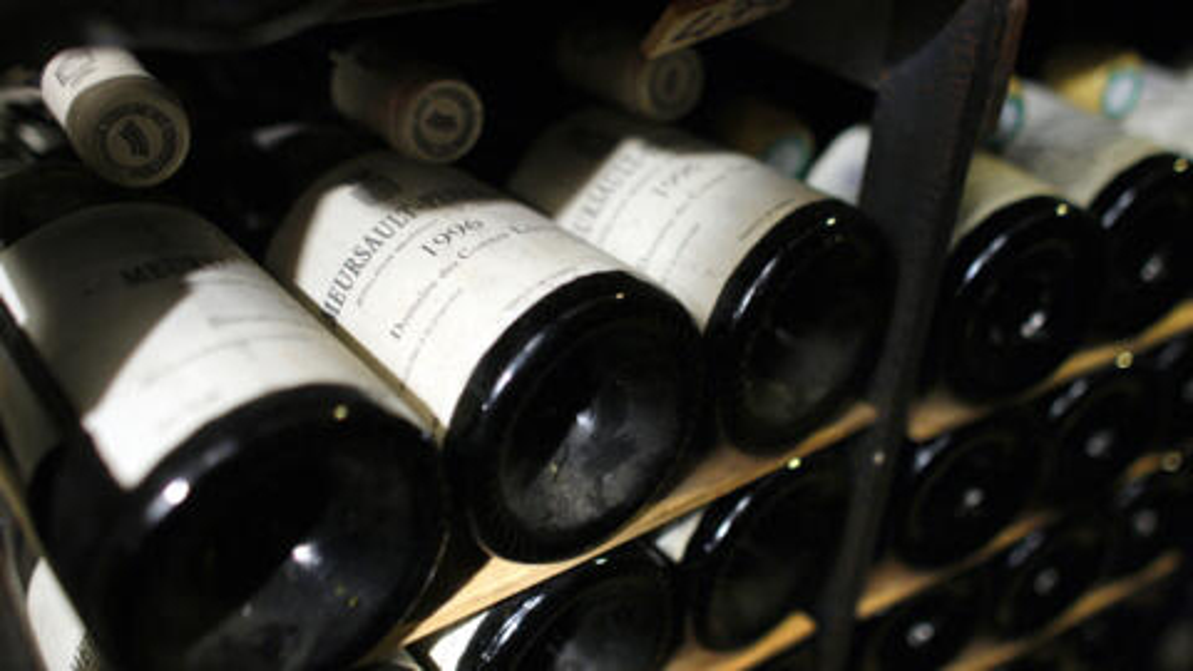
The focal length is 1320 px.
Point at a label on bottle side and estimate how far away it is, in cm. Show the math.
Location: (423, 267)
Endpoints: (277, 237), (620, 269)
Apparent span = √((620 − 277)² + (269 − 237)²) = 344 px
True span ≈ 11.4 cm
Depth = focal length × true span ÷ apparent span = 1320 × 11.4 ÷ 344 = 43.7 cm
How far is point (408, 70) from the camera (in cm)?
44.4
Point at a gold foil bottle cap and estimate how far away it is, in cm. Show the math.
Location: (408, 105)
Endpoints: (334, 73), (478, 135)
Apparent span = √((478 − 334)² + (135 − 73)²) = 157 px
True span ≈ 5.3 cm
Depth = focal length × true span ÷ apparent span = 1320 × 5.3 ÷ 157 = 44.6 cm
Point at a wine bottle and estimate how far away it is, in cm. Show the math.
Location: (493, 339)
Endpoints: (259, 135), (657, 493)
Apparent span = √((657 − 259)² + (493 − 135)²) = 535 px
True span ≈ 17.9 cm
Depth = focal length × true span ÷ apparent span = 1320 × 17.9 ÷ 535 = 44.2 cm
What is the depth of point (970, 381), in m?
0.578
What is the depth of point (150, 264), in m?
0.394
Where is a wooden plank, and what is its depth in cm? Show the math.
Location: (654, 518)
Endpoints: (381, 647), (873, 408)
Apparent span = √((873 − 381)² + (647 − 408)²) = 547 px
True span ≈ 20.6 cm
Depth = focal length × true span ÷ apparent span = 1320 × 20.6 ÷ 547 = 49.7 cm
